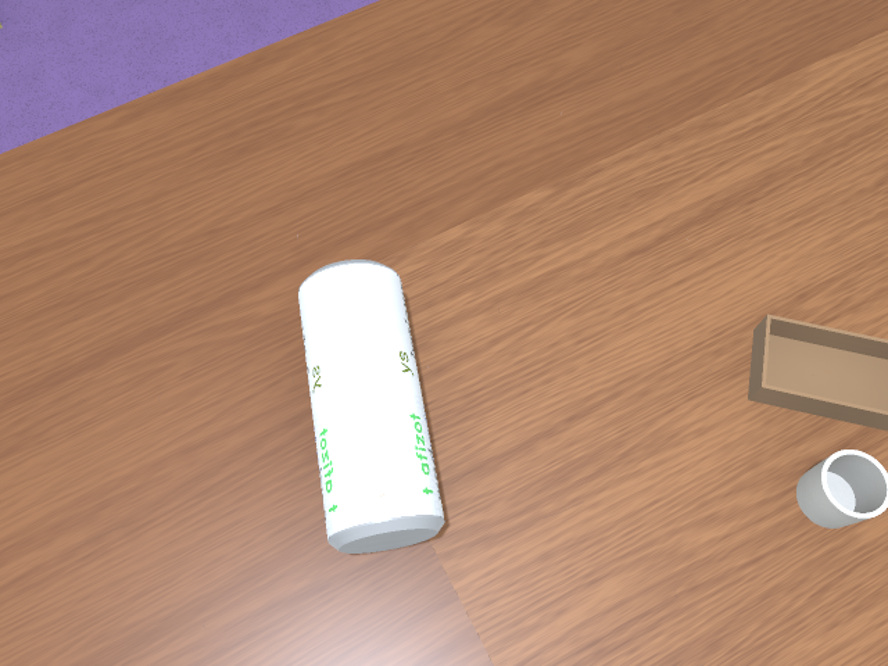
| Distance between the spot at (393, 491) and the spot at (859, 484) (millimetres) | 229 mm |
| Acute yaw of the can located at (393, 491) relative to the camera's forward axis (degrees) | 12 deg |
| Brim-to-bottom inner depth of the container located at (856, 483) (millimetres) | 28 mm |
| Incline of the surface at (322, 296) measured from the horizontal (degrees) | 30 deg |
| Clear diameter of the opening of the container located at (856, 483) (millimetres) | 27 mm |
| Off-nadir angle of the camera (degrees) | 24 deg |
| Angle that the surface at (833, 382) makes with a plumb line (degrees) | 90 deg |
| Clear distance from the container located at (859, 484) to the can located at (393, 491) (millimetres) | 175 mm |
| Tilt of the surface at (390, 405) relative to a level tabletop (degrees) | 24 deg |
